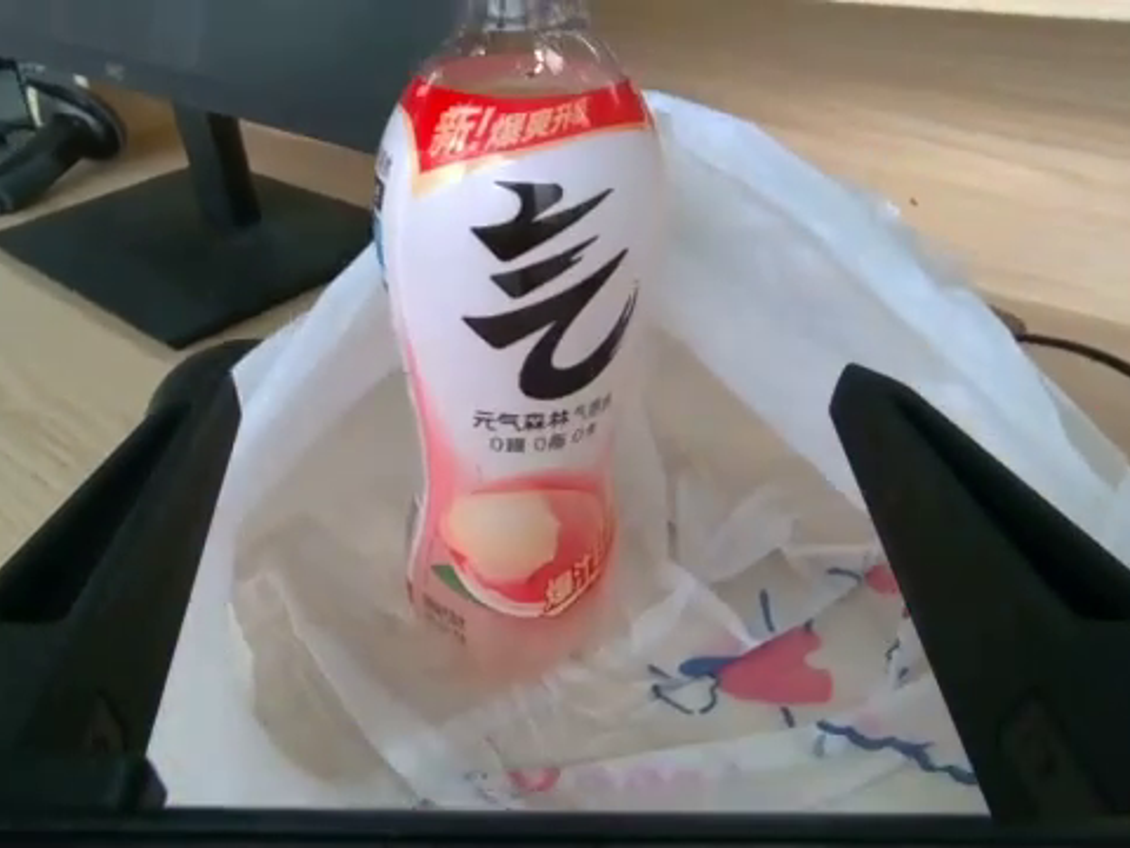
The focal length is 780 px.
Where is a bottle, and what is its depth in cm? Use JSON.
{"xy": [521, 175], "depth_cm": 14.2}
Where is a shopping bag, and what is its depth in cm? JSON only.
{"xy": [740, 698], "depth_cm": 23.7}
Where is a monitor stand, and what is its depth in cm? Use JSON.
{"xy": [191, 248], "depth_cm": 49.7}
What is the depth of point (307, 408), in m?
0.210
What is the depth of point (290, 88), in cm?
36.0
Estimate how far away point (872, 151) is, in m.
0.454
